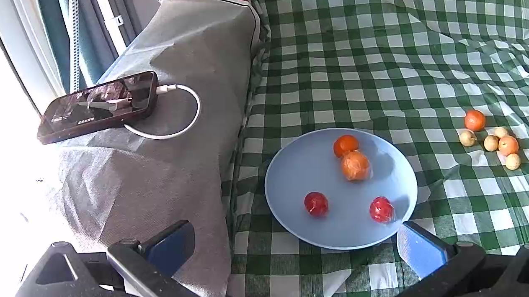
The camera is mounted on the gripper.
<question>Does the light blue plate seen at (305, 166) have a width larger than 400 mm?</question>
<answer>No.</answer>
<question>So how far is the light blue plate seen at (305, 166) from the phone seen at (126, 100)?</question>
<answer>246 mm.</answer>
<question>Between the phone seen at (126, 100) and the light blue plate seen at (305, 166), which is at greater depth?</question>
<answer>The light blue plate.</answer>
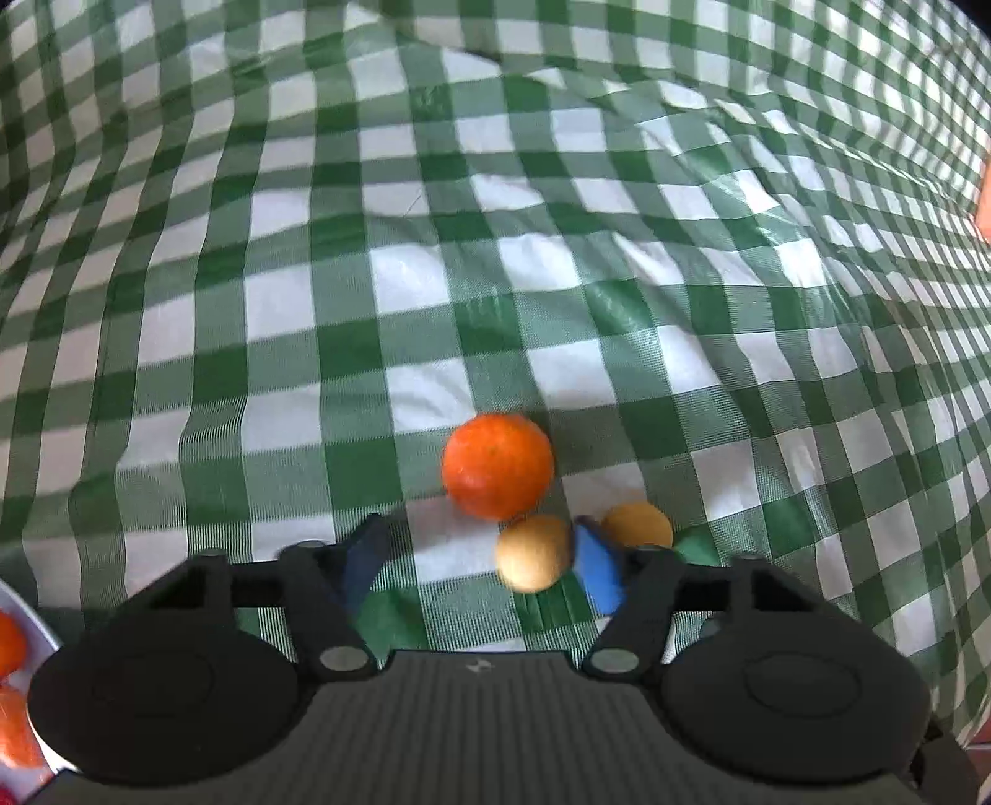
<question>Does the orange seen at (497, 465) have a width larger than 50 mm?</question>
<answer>No.</answer>
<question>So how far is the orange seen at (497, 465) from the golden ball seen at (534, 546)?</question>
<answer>29 mm.</answer>
